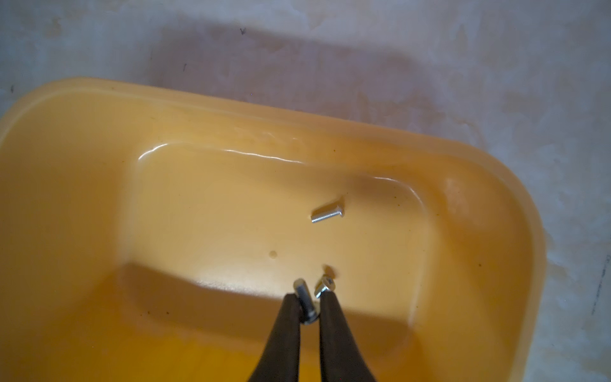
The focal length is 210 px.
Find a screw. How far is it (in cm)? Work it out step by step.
Pixel: (323, 215)
Opposite edges: (310, 217), (342, 210)
Size in the image = √((342 − 310)² + (217 − 210)²) = 33 px
Real size ≈ 2.3 cm
Distance = focal length × real size ÷ size in the image = 210 × 2.3 ÷ 33 = 14.6 cm
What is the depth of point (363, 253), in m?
0.154
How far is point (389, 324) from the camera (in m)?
0.157
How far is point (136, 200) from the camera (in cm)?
15.5
